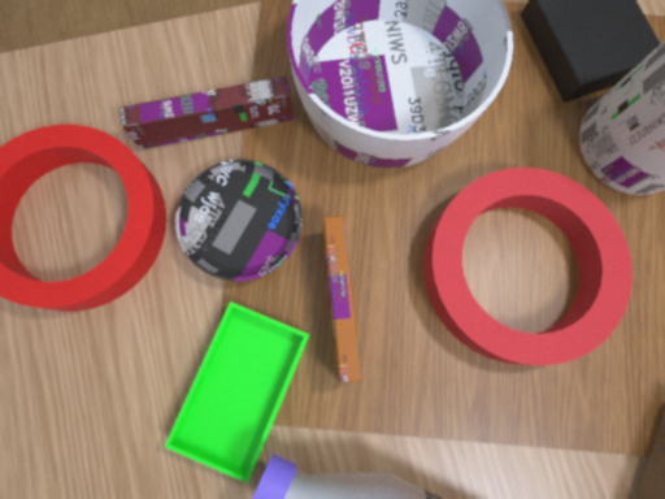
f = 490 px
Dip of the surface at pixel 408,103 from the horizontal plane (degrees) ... 0
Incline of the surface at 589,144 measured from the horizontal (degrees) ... 90
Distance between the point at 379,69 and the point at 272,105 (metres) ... 0.076
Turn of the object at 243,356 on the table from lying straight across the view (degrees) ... 68
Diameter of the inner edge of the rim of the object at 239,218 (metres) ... 0.067
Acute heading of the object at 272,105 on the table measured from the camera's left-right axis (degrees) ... 13
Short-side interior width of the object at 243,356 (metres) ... 0.042
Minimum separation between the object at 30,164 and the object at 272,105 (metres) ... 0.005
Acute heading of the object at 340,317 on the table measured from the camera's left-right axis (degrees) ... 84
